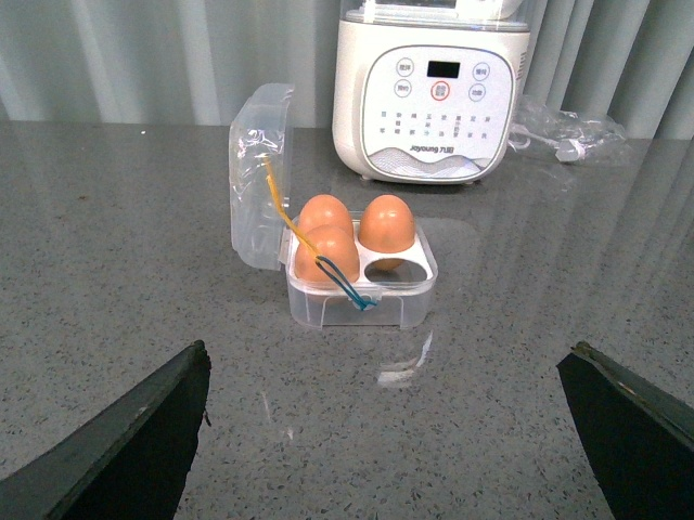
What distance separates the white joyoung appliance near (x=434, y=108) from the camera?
43.3 cm.
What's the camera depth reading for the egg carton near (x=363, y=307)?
27.0 cm.
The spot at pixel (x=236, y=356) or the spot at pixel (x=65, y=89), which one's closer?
The spot at pixel (x=236, y=356).
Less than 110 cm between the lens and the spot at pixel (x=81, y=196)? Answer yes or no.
Yes.
